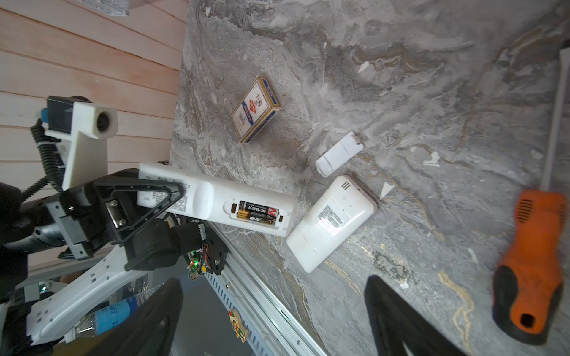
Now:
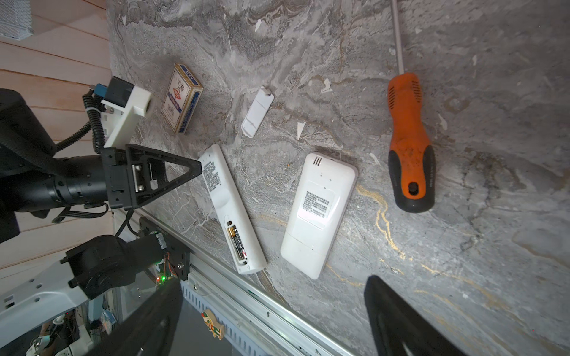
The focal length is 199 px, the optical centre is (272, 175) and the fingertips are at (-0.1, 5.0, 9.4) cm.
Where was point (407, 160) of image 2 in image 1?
[530, 290]
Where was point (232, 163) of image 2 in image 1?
[295, 191]
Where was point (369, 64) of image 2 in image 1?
[498, 157]
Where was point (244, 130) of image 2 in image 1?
[318, 166]
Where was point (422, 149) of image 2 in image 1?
[554, 286]
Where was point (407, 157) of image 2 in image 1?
[531, 287]
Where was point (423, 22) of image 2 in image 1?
out of view
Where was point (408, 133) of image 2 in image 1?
[538, 260]
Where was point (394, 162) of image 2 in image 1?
[508, 281]
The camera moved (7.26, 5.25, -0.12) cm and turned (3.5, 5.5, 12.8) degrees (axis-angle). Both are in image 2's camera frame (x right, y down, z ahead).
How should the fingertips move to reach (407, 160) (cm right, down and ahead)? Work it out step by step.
Same point in image 1: (530, 290)
Lens distortion: small
With the camera's turn undone = (530, 290) rotated by (-3.5, -5.5, -12.8) degrees = (508, 239)
Shift in x = 508 - 407 = 101 px
Pixels from centre = 508 - 272 = 236 px
Depth = (focal length * move right - pixels from centre * move ahead) / shift = (199 * 7.26 - 236 * (-0.12)) / 101 = (1444.74 - (-28.32)) / 101 = 1473.06 / 101 = 14.6 cm
Right of the camera = (x - centre x) * depth / focal length = (407 - 272) * 14.6 / 199 = 9.9 cm
Down from the camera = (y - centre y) * depth / focal length = (160 - 175) * 14.6 / 199 = -1.1 cm
Offset = (right, down, depth) - fingertips = (9.9, -1.1, 14.6) - (-0.1, 5.0, 9.4) = (10.0, -6.1, 5.2) cm
Between the fingers? no
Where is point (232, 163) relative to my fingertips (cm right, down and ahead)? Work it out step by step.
Same point in image 1: (295, 191)
Lens distortion: small
With the camera's turn undone = (295, 191) rotated by (-3.5, -5.5, -12.8) degrees = (280, 200)
Shift in x = 280 - 232 = 48 px
Pixels from centre = 280 - 272 = 8 px
Depth = (focal length * move right - pixels from centre * move ahead) / shift = (199 * 7.26 - 8 * (-0.12)) / 48 = (1444.74 - (-0.96)) / 48 = 1445.7 / 48 = 30.1 cm
Right of the camera = (x - centre x) * depth / focal length = (232 - 272) * 30.1 / 199 = -6.1 cm
Down from the camera = (y - centre y) * depth / focal length = (163 - 175) * 30.1 / 199 = -1.8 cm
Offset = (right, down, depth) - fingertips = (-6.1, -1.8, 30.1) - (-0.1, 5.0, 9.4) = (-6.0, -6.8, 20.7) cm
Between the fingers? no
